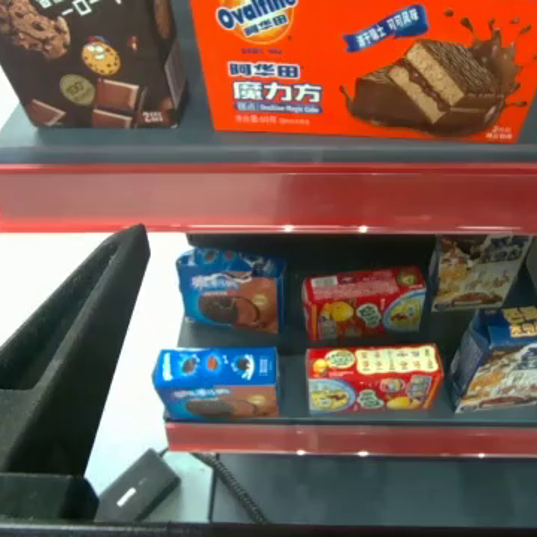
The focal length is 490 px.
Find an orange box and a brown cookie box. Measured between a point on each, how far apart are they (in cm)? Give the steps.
Orange box: pixel (378, 67), depth ≈ 25.9 cm
Brown cookie box: pixel (55, 38), depth ≈ 25.9 cm
Gap in the image plane ≈ 17.2 cm
Depth gap = 25.9 - 25.9 = 0.0 cm
Straight-line distance = √(gap in the image plane² + depth gap²) = √(17.2² + 0.0²) = 17.2 cm
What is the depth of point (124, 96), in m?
0.287
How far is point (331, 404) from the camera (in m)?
0.610
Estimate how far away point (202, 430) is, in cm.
62.8
